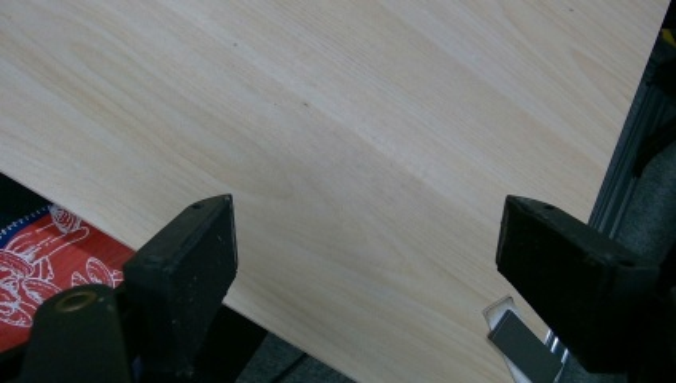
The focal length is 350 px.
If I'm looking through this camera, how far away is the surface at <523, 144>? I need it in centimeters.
21.6 centimeters.
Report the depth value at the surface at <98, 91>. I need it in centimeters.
16.4 centimeters.
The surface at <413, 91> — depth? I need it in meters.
0.203 meters.
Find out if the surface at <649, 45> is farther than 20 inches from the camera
No.
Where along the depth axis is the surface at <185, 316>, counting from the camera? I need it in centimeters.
7.0 centimeters.
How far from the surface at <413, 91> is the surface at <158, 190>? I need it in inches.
5.8 inches.
